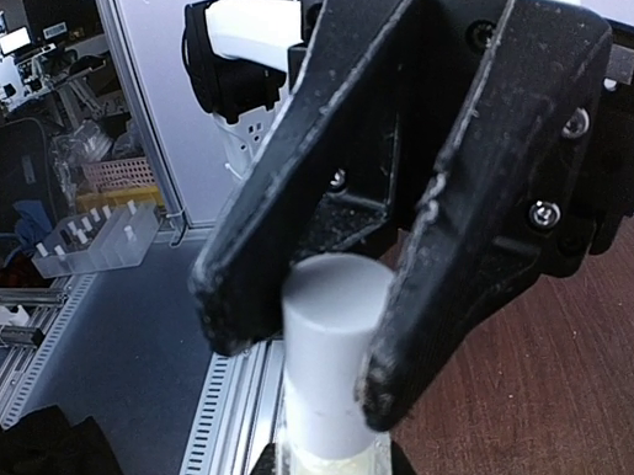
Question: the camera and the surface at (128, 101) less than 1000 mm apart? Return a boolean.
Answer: true

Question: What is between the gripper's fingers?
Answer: A white cylindrical object

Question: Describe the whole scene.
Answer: A black two-fingered gripper is seen close up in what looks like a workshop or lab. A dark reddish-brown wood-grain surface is on the right, with metal rails and a grey surface to the left. Further back on the left are a clear plastic tray, a basket and other clutter, with a pale panel and part of a white and black device near the top.

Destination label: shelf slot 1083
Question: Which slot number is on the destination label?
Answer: Slot 1083

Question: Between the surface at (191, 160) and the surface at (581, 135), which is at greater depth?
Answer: the surface at (191, 160)

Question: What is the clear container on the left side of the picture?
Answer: It is a translucent plastic tray with small white pieces standing in it.

